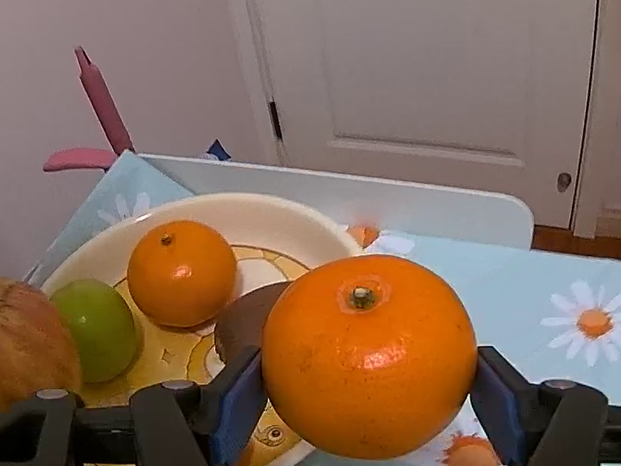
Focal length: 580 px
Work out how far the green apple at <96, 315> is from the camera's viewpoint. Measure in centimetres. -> 27.0 centimetres
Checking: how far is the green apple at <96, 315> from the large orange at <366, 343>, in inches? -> 8.1 inches
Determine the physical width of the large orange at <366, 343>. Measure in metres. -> 0.048 metres
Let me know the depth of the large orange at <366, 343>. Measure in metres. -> 0.117 metres
